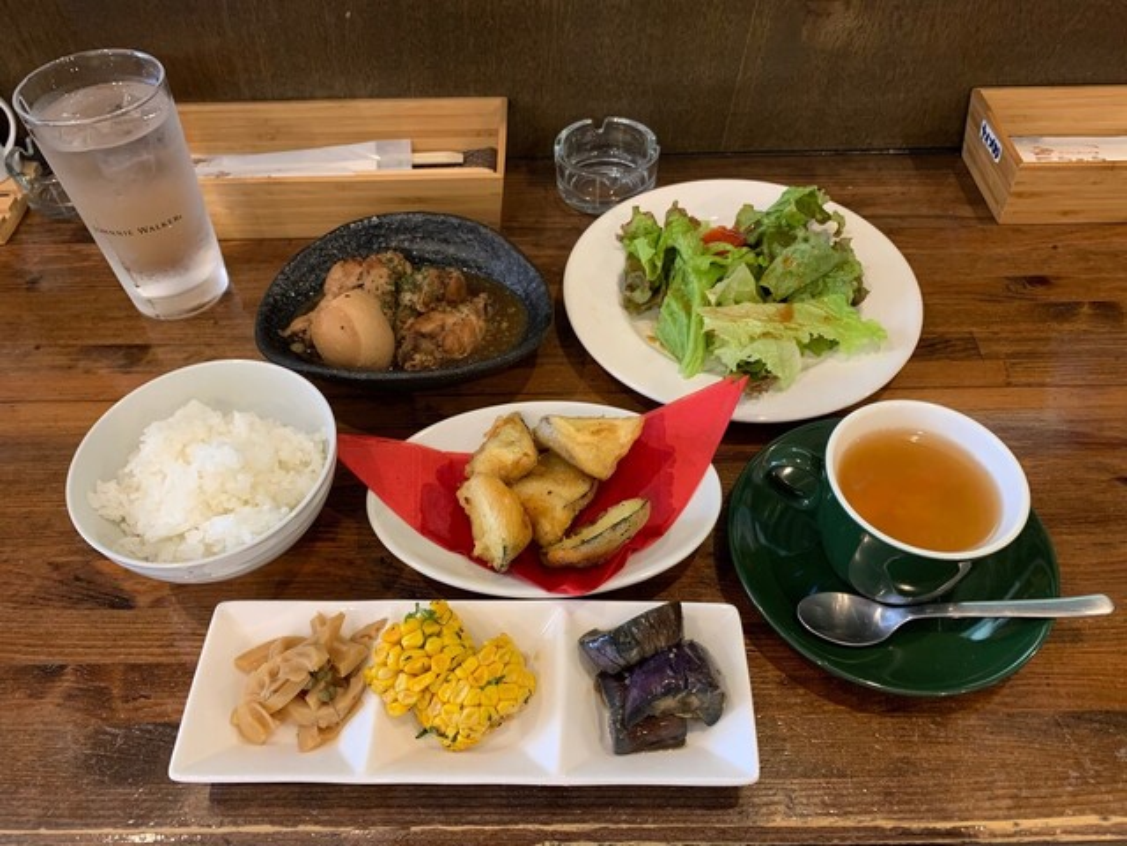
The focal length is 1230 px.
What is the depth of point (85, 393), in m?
0.676
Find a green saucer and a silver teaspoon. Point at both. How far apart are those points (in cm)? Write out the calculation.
Green saucer: pixel (918, 645), depth ≈ 55.2 cm
Silver teaspoon: pixel (890, 617), depth ≈ 55.1 cm
Offset in the image plane ≈ 1.8 cm
Depth offset = 55.2 − 55.1 = 0.1 cm
Straight-line distance = √(offset in the image plane² + depth offset²) = √(1.8² + 0.1²) = 1.8 cm
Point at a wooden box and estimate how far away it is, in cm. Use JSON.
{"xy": [354, 189], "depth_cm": 73.4}
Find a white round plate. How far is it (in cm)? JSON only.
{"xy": [662, 371], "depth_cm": 66.5}
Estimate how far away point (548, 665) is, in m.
0.542
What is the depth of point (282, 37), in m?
0.761
